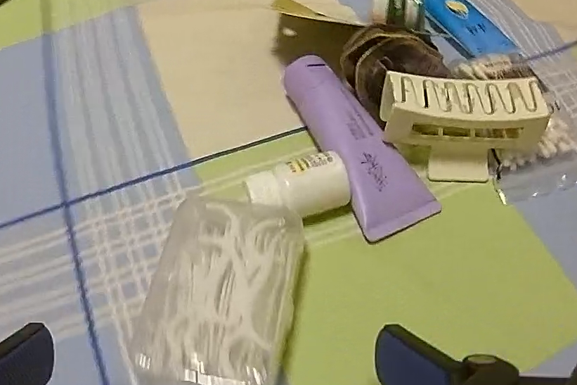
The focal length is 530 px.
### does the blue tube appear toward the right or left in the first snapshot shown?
right

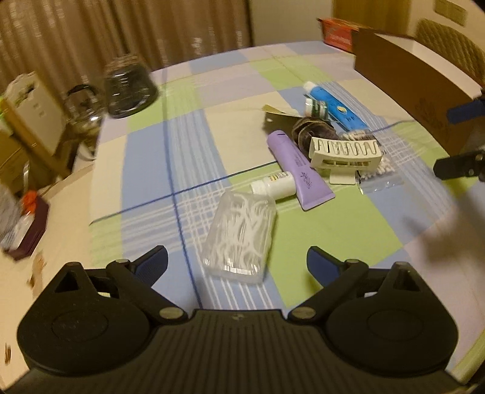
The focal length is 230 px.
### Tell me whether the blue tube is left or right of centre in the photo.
right

